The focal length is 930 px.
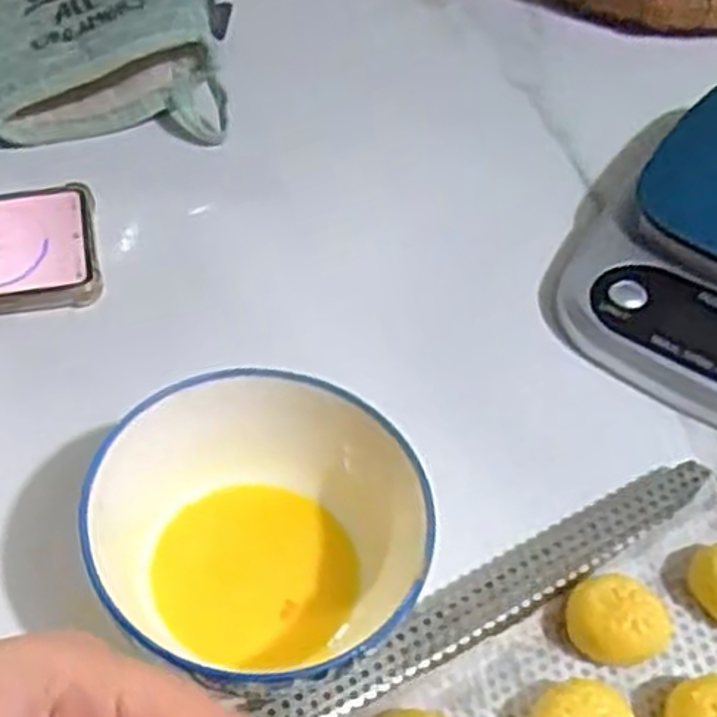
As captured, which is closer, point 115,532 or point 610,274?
point 115,532

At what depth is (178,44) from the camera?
0.49m

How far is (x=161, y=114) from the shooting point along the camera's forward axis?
51.7cm

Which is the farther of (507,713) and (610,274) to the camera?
(610,274)

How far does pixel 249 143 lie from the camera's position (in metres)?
0.50

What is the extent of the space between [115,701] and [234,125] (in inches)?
14.73

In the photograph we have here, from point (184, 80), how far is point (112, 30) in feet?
0.15

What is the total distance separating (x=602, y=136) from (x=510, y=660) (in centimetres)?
30.3

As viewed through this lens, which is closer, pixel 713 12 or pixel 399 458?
pixel 399 458

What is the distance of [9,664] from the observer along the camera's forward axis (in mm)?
187

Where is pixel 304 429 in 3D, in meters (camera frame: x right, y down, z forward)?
(-0.021, 0.026, 0.338)

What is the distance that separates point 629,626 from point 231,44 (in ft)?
1.27

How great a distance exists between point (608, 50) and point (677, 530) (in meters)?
0.31

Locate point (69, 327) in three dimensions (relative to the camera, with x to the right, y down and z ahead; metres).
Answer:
(-0.150, -0.016, 0.465)

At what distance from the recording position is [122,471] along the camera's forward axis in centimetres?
30.9

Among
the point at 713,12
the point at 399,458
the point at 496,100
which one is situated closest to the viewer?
the point at 399,458

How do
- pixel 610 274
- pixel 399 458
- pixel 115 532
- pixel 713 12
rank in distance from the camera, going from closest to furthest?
pixel 115 532
pixel 399 458
pixel 610 274
pixel 713 12

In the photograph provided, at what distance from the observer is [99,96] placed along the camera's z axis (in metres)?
0.50

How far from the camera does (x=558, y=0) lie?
617 millimetres

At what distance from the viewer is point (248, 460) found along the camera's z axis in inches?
13.43

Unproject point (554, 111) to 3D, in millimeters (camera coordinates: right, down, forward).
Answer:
(96, -128, 538)

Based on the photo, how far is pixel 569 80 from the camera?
55.3cm

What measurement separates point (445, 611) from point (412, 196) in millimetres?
216
